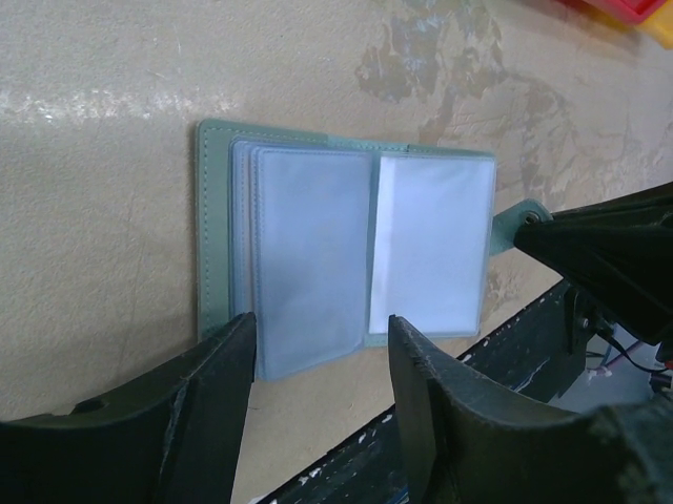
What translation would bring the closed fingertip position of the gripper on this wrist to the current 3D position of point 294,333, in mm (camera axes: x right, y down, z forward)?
(-11, 7, 18)

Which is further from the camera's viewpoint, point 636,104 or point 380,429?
point 636,104

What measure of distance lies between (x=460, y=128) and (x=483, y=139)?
2.6 cm

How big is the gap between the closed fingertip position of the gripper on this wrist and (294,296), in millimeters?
21

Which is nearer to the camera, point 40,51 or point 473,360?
point 40,51

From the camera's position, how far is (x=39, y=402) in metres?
0.127

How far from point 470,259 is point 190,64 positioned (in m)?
0.145

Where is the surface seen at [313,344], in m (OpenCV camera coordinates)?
(-0.012, 0.038, 0.173)

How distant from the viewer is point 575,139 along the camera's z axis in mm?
351

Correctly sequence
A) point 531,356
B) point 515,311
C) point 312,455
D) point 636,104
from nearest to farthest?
point 312,455 → point 515,311 → point 531,356 → point 636,104

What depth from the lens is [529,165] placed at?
30.5 centimetres

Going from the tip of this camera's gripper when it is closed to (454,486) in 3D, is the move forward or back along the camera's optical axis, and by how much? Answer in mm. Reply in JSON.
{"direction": "back", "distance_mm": 81}

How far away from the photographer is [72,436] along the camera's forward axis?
0.151ft

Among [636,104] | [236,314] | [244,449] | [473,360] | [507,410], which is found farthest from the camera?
[636,104]

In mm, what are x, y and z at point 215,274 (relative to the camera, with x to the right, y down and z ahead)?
(-47, 7, 151)

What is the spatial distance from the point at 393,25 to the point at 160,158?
5.10 inches

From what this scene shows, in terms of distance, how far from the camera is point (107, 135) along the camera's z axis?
0.127 metres

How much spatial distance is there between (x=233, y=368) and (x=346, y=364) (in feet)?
0.353

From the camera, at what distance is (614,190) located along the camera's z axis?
438 millimetres

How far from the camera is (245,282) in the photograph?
153 mm

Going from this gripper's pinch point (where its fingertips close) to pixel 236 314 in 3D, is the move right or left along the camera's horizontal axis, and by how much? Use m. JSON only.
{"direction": "left", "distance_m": 0.032}

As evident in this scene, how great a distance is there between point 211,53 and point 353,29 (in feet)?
0.228

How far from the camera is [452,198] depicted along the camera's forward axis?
19.0 cm

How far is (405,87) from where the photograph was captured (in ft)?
0.680

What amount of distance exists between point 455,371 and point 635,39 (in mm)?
473

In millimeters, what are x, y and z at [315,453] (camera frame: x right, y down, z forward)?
(-14, 102, 211)
